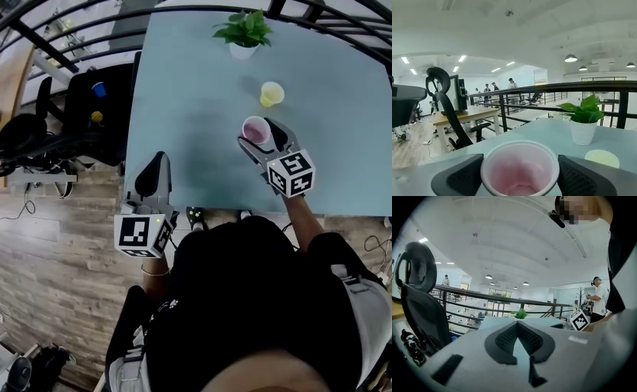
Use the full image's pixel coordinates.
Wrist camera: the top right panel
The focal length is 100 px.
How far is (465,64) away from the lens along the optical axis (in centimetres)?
574.1

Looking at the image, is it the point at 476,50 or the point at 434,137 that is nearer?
the point at 434,137

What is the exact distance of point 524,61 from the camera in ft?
13.768

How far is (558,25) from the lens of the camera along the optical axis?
3.376 metres

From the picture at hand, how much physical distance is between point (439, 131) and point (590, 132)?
123.1 centimetres

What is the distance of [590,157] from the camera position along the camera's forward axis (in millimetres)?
150

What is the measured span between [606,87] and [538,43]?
189.75 inches

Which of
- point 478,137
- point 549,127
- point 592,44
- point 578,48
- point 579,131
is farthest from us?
point 578,48

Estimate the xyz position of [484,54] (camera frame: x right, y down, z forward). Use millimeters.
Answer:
(-959, -1416, 3025)

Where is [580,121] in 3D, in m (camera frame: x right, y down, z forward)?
(0.254, 0.085, 0.318)

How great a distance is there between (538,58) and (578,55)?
2820 millimetres

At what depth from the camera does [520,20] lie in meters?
3.226

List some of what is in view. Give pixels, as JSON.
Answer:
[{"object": "pink cup", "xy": [520, 176]}]

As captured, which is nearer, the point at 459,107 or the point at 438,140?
the point at 459,107

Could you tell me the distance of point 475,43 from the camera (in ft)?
9.015

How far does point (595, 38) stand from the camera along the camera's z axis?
3.439 meters

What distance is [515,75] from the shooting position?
20.352 feet

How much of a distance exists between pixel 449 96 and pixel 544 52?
5.172 meters
